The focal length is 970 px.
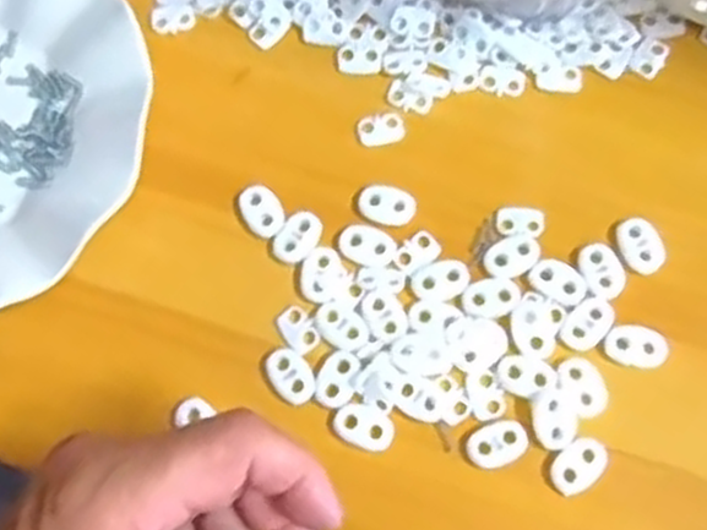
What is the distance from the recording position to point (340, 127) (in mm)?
407

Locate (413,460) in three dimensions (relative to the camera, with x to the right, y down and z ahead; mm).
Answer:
(22, 73, 362)

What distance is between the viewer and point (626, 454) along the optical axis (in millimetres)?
360

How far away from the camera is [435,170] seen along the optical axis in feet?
1.304

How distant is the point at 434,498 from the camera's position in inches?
14.11

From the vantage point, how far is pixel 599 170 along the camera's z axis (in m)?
0.397

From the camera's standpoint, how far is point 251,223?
0.391 m

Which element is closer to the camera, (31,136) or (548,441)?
(548,441)

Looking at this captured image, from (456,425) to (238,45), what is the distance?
0.186m

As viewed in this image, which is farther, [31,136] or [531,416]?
[31,136]

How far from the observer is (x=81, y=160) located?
0.393 meters

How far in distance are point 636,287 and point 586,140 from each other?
2.56 inches

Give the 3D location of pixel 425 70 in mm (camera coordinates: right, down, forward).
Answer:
(30, -82, 410)

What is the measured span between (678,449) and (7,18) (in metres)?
0.325

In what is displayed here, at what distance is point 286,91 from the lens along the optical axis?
1.355ft

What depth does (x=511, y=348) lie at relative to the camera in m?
0.372

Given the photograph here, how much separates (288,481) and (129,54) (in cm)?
20.0

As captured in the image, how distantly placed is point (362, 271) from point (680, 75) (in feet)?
0.522

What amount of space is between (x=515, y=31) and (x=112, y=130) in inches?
6.78

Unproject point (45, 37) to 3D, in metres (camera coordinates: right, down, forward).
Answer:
(-0.131, -0.097, 0.413)

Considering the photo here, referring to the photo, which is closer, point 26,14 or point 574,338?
point 574,338
